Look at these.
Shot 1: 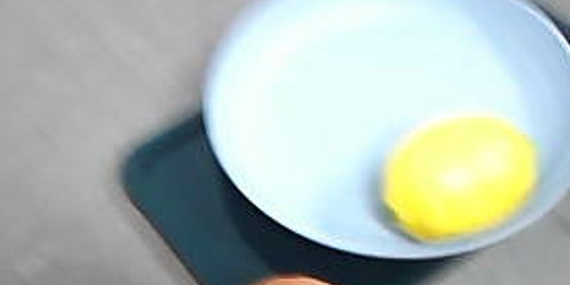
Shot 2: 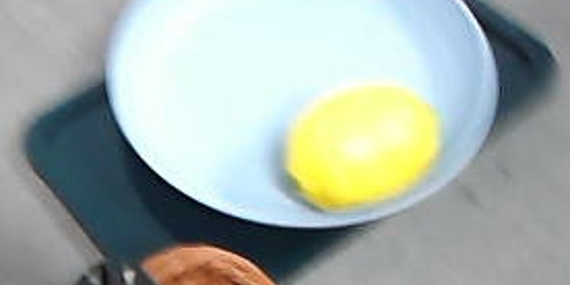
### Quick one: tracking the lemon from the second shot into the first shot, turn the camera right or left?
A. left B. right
B.

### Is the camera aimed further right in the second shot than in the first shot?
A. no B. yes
B.

